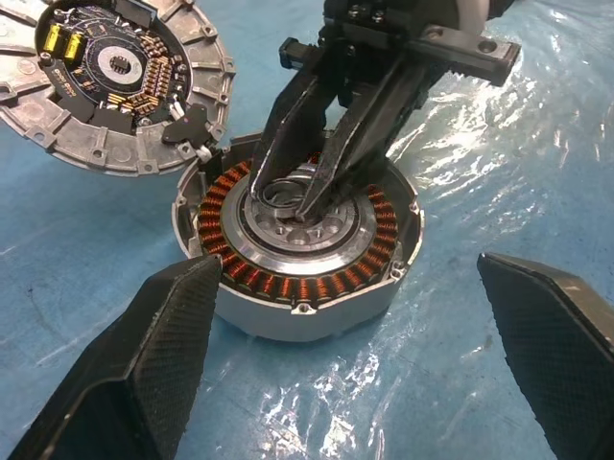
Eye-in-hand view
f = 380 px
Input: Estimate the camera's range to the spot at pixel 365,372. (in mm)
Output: 146 mm
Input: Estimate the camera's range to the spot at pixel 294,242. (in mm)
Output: 136 mm
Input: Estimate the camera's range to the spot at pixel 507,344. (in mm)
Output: 86 mm
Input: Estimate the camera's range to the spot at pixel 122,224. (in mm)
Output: 183 mm
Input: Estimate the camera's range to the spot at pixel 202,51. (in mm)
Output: 160 mm
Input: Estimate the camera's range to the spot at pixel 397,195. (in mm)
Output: 152 mm
